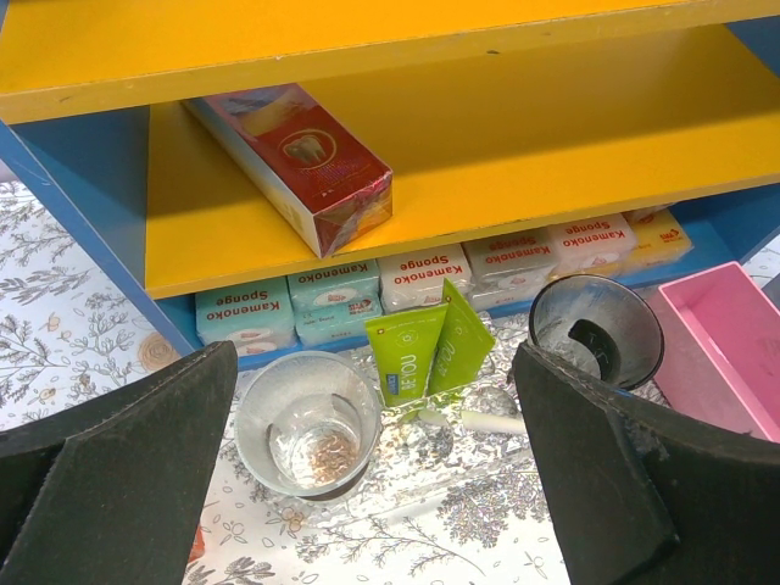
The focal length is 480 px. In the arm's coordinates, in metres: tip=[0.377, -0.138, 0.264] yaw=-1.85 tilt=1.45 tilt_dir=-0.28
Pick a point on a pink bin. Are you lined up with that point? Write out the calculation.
Pink bin: at (719, 374)
Going straight down, the gripper lands at: (371, 499)
Offset right in the image ~ 0.240 m
Offset up in the image ~ 0.068 m
Image right, in the arm's axes = (cos(yaw), sin(yaw)) = (cos(-1.85), sin(-1.85)) = (-0.276, -0.961)
Image up, in the arm's axes = (-sin(yaw), cos(yaw)) = (0.961, -0.276)
Move = offset right * image right + offset up * image up = 0.240 * (-0.276, -0.961) + 0.068 * (0.961, -0.276) = (-0.001, -0.249) m
New position = tip + move = (0.377, -0.138) + (-0.001, -0.249) = (0.376, -0.387) m
Length of the move = sqrt((-0.001)**2 + (-0.249)**2) = 0.249 m
Lined up (within 0.02 m)? 0.249 >= 0.02, so no
